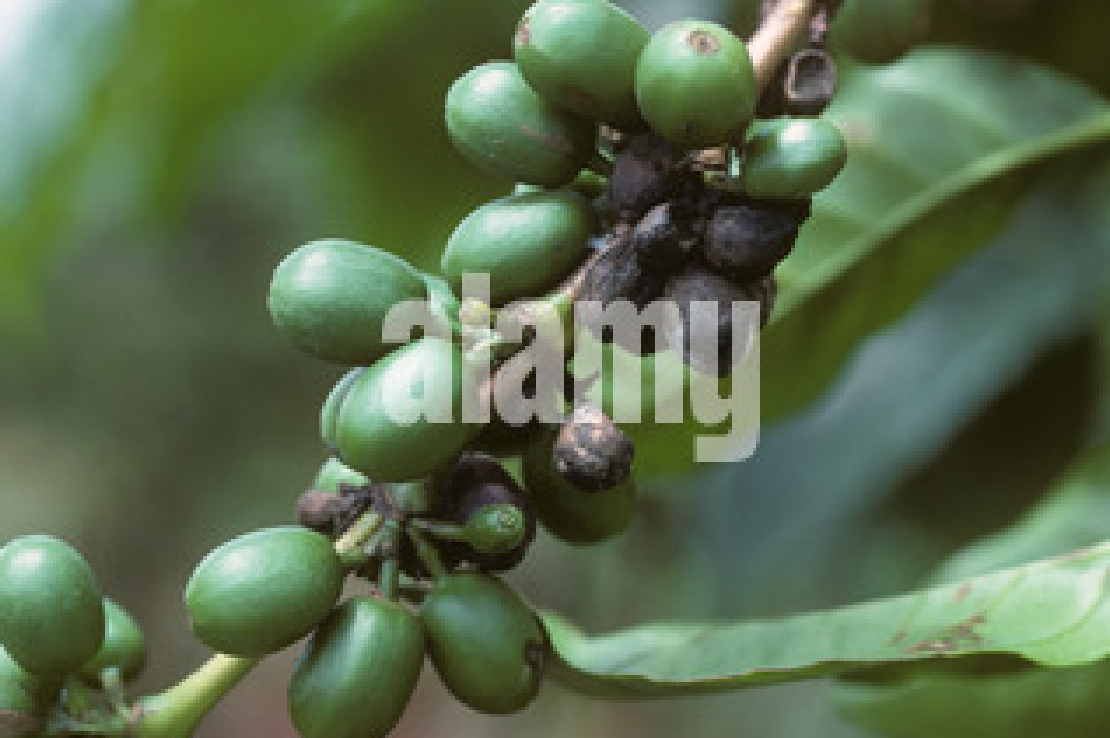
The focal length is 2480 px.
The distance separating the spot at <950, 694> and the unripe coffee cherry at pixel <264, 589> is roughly twelve centimetres.
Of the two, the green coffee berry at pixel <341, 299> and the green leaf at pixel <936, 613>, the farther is the green leaf.
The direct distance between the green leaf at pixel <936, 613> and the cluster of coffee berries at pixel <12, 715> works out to nine centimetres.
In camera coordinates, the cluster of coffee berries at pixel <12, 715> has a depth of twenty-three centimetres.
